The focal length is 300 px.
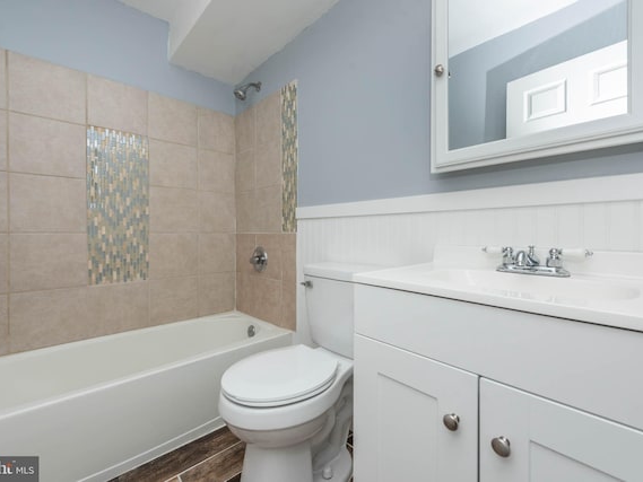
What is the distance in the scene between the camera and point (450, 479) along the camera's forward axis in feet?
2.23

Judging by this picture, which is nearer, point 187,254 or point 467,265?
point 467,265

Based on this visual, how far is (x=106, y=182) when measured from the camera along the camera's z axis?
171 centimetres

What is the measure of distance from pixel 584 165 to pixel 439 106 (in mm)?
490

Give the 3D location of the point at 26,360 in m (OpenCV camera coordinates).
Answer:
(-1.43, 0.58, 1.45)

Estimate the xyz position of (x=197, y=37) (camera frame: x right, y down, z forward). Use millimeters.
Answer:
(-707, -1155, 1703)

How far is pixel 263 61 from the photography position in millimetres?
1995

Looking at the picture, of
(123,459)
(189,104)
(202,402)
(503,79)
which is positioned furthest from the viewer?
(189,104)

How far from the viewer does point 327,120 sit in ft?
5.22

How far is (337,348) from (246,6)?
5.62 feet

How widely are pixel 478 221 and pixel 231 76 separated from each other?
196 centimetres

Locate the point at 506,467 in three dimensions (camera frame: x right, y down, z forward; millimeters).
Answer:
(367, 450, 593)

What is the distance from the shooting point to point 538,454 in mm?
552

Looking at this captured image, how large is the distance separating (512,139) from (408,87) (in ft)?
1.63

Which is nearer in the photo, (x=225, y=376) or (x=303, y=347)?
(x=225, y=376)

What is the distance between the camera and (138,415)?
4.06 feet

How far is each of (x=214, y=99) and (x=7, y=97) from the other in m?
1.07

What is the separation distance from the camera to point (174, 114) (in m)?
1.96

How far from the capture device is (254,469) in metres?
1.05

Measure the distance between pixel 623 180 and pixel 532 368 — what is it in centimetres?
60

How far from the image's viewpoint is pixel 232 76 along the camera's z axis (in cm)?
213

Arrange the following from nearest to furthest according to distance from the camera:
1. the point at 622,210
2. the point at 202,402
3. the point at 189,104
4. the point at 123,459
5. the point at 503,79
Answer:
the point at 622,210 < the point at 503,79 < the point at 123,459 < the point at 202,402 < the point at 189,104

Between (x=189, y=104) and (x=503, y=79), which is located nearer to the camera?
(x=503, y=79)
